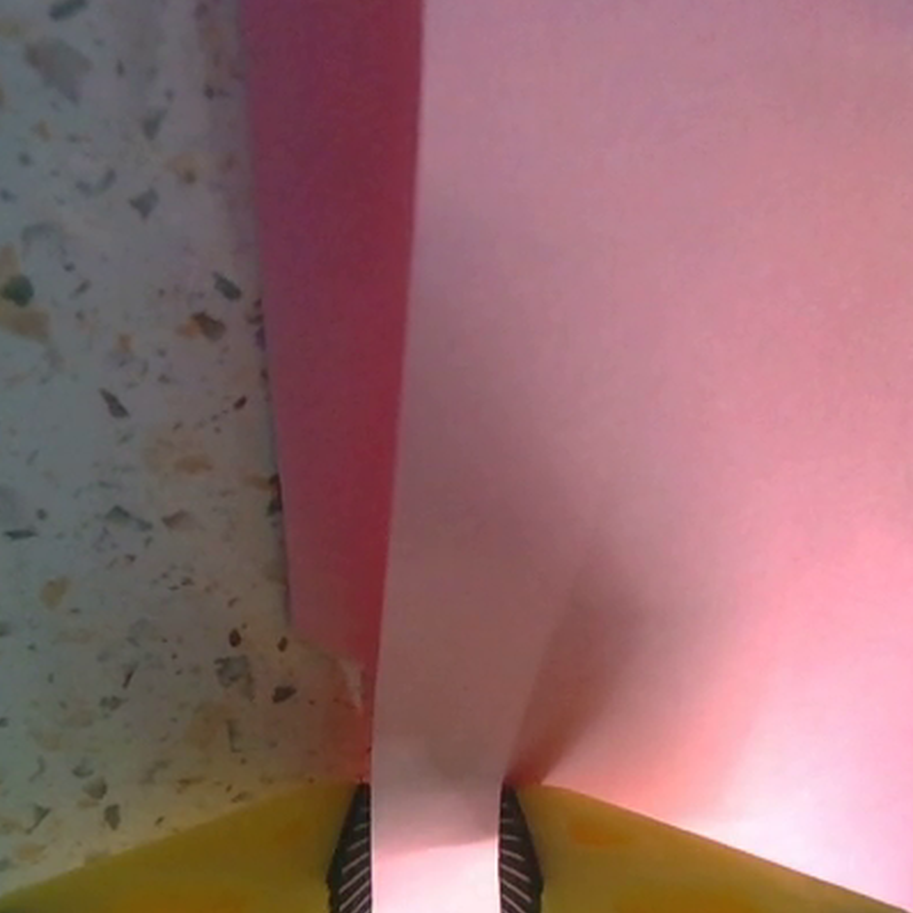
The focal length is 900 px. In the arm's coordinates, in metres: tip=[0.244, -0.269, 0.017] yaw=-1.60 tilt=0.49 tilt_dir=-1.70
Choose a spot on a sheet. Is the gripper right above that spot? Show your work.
Sheet: at (723, 409)
Spot straight below the gripper: (433, 822)
Error right in the image ≈ 0.032 m
Error up in the image ≈ 0.040 m
Image right, in the arm's axes = (cos(yaw), sin(yaw)) = (cos(-1.60), sin(-1.60)) = (-0.029, -1.000)
Image up, in the arm's axes = (-sin(yaw), cos(yaw)) = (1.000, -0.029)
Move = error right · image right + error up · image up = 0.032 · (-0.029, -1.000) + 0.040 · (1.000, -0.029) = (0.039, -0.033) m
Target = tip + move = (0.244, -0.269) + (0.039, -0.033) = (0.283, -0.302) m
Length of the move = √(0.039² + (-0.033)²) = 0.051 m
Lined up (within 0.02 m)? 0.051 ≥ 0.02, so no
